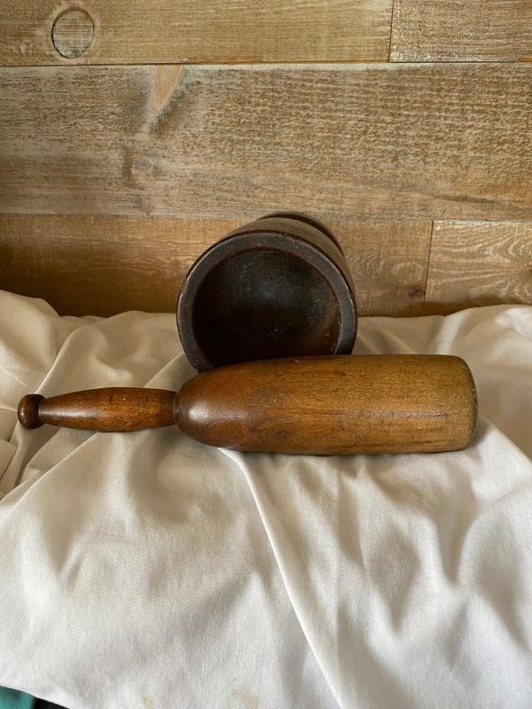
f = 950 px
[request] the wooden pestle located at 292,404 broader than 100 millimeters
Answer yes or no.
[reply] no
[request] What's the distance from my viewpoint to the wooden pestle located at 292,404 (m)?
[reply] It's about 0.557 meters away.
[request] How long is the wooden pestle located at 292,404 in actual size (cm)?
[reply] That's around 27.0 centimeters.
